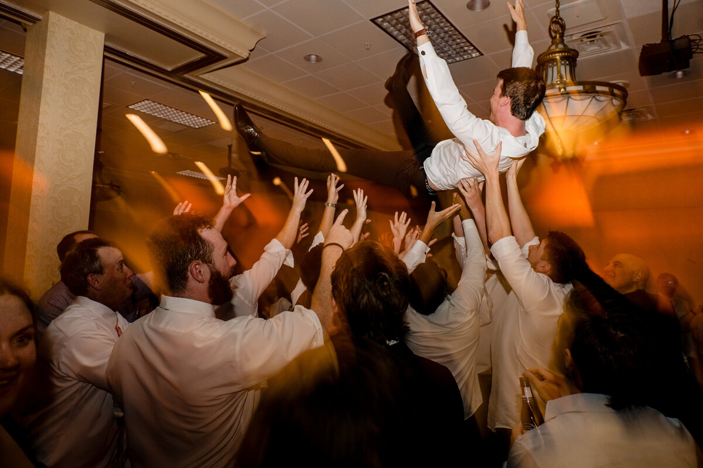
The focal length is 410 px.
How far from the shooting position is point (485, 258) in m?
2.34

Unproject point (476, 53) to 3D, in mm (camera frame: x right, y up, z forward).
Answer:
(1105, 1597, 3629)

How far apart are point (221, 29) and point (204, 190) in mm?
6871

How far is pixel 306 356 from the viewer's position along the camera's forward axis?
1168 millimetres

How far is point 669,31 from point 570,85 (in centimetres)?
136

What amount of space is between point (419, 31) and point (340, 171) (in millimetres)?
1141

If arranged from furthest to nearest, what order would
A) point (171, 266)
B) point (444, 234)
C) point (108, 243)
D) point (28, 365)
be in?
point (444, 234)
point (108, 243)
point (171, 266)
point (28, 365)

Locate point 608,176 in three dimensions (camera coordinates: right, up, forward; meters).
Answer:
(4.14, 0.93, 6.62)

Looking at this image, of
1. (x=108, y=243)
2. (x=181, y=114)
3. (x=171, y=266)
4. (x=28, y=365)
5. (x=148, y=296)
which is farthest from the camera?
(x=181, y=114)

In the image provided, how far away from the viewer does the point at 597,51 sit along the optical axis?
3531 mm

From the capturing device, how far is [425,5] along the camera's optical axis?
9.71ft

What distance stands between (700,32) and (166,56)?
14.1 feet

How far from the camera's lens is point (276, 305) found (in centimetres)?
283

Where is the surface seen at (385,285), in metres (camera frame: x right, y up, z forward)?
(0.10, -0.15, 1.21)

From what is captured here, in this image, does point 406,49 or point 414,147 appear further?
point 406,49

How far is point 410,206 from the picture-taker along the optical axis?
8680mm

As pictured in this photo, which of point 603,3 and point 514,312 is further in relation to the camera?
point 603,3

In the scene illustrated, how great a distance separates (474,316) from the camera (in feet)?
6.56

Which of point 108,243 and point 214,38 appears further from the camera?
point 214,38

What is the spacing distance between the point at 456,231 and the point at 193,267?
1787 millimetres

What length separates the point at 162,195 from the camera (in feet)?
30.5

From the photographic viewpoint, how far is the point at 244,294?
188 cm

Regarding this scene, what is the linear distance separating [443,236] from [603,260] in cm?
258
